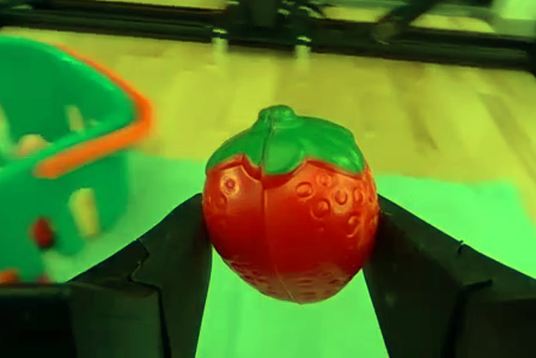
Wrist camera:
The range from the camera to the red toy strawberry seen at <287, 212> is 0.079 metres.
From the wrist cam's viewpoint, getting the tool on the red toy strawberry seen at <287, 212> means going up.
